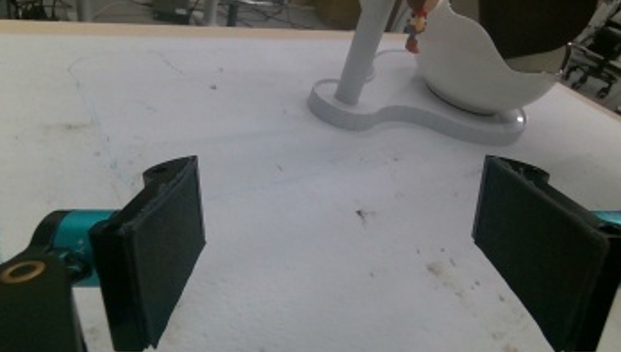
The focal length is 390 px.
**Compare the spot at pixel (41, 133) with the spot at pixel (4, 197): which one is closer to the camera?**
The spot at pixel (4, 197).

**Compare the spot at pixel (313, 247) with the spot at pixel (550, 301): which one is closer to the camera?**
The spot at pixel (550, 301).

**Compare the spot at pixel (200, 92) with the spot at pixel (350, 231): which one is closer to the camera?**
The spot at pixel (350, 231).

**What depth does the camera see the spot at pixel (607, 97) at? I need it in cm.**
About 298.1 cm.

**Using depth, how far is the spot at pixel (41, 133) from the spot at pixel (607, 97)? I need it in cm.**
About 373.0 cm.

